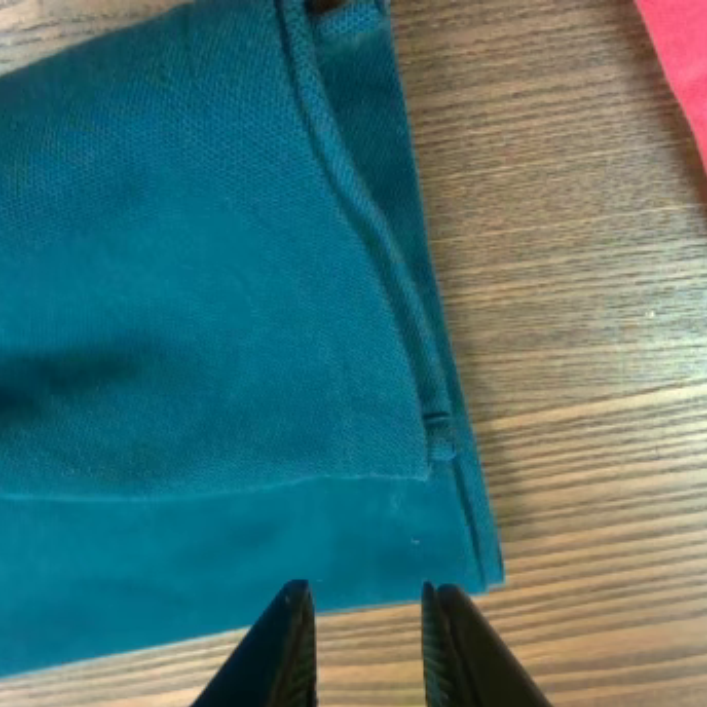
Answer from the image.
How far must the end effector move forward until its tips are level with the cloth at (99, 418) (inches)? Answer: 3.1
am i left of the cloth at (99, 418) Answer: no
